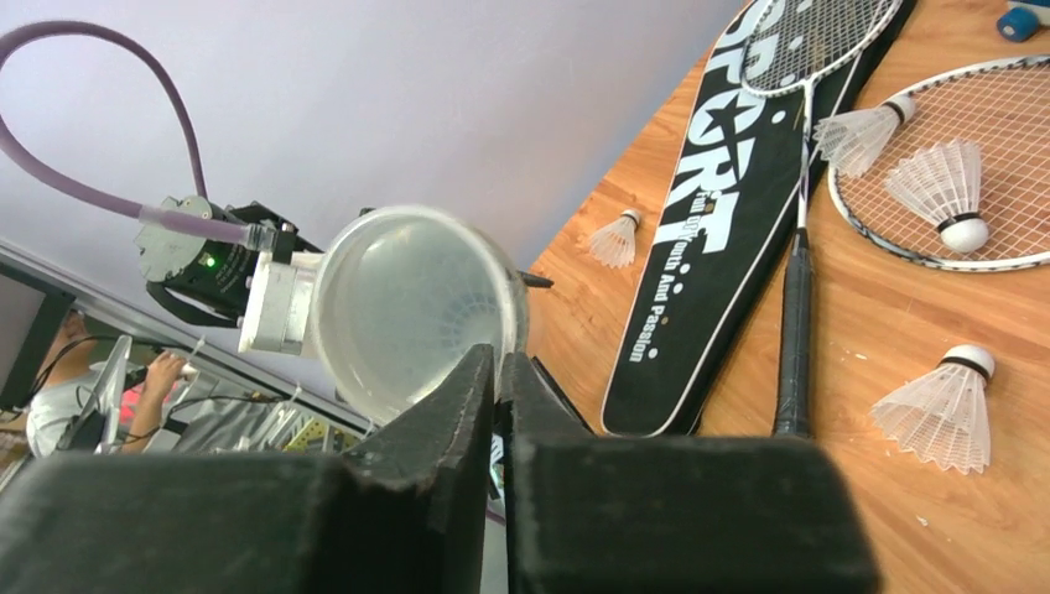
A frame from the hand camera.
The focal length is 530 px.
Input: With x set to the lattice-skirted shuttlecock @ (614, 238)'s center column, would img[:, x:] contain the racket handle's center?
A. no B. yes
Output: B
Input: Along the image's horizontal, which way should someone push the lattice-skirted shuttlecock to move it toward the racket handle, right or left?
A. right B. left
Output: A
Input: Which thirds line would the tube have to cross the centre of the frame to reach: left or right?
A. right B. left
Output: A
